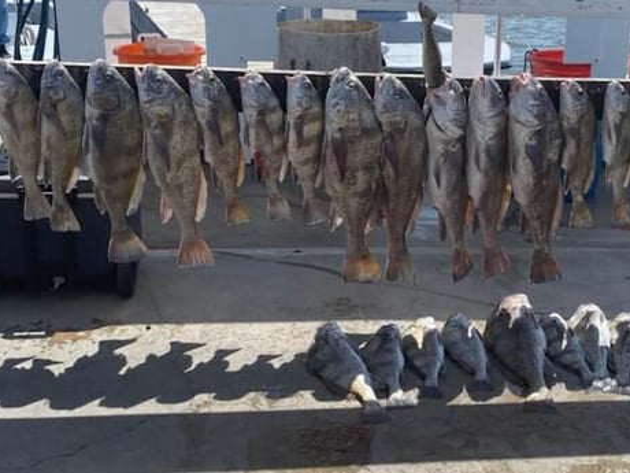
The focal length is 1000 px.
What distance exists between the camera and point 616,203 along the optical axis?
386cm

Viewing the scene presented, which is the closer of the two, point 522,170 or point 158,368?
point 522,170

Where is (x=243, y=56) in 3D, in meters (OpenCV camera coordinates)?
(-0.54, -1.35, 7.58)

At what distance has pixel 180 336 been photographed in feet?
15.7

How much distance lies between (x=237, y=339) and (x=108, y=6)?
3816mm

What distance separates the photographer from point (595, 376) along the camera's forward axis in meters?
4.20

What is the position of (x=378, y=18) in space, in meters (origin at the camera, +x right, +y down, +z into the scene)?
(0.79, -2.72, 12.40)

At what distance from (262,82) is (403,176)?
0.62m

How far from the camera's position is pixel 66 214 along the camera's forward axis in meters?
3.88

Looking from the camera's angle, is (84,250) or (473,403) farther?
(84,250)

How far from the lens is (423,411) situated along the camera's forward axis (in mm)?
3993

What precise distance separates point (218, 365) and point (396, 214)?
120 cm

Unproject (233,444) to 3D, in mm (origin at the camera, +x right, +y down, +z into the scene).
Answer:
(-305, 783, 3789)

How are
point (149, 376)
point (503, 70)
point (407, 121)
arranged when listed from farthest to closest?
point (503, 70) > point (149, 376) > point (407, 121)

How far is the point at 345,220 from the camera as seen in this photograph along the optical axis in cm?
377

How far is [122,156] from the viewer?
3726mm

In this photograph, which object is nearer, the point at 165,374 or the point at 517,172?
the point at 517,172

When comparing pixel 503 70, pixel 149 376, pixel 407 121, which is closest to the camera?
pixel 407 121

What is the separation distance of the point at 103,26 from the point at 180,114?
3.88 m

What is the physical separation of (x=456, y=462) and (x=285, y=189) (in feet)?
14.0

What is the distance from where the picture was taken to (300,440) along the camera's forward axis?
380 centimetres

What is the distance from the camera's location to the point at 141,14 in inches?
469

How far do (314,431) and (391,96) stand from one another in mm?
1312
